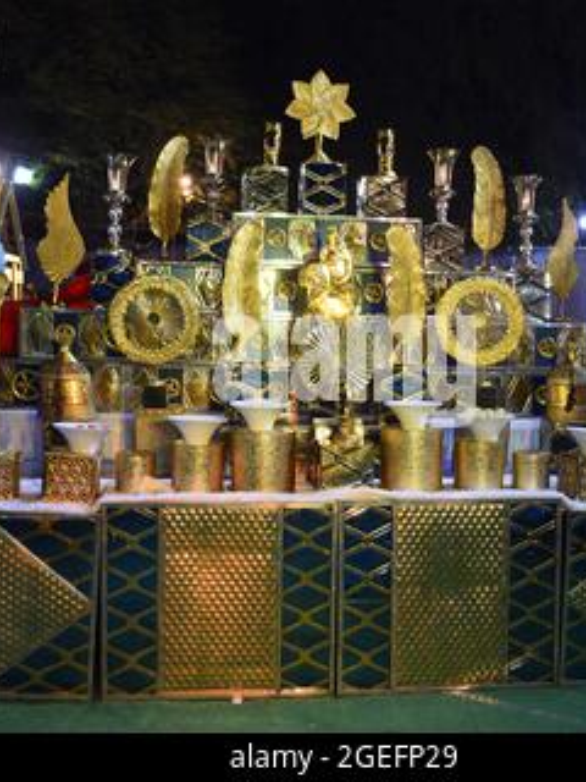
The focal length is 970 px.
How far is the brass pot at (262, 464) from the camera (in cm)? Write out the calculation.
Endpoints: (277, 427), (277, 492)
Real size ~ 24.5 cm
Apparent size = 492 - 427 = 65 px
Distance from the camera = focal length * real size / apparent size = 970 * 24.5 / 65 = 365.6 cm
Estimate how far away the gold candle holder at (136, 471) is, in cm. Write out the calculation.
Endpoints: (133, 450), (133, 492)
Real size ~ 16.1 cm
Apparent size = 492 - 450 = 42 px
Distance from the camera = focal length * real size / apparent size = 970 * 16.1 / 42 = 371.8 cm
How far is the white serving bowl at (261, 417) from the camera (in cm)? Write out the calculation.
Endpoints: (231, 406), (285, 406)
Real size ~ 20.8 cm
Apparent size = 285 - 231 = 54 px
Distance from the camera = focal length * real size / apparent size = 970 * 20.8 / 54 = 373.6 cm
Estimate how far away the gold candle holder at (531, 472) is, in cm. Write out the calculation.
Endpoints: (531, 450), (531, 490)
Real size ~ 15.7 cm
Apparent size = 490 - 450 = 40 px
Distance from the camera = focal length * real size / apparent size = 970 * 15.7 / 40 = 380.7 cm
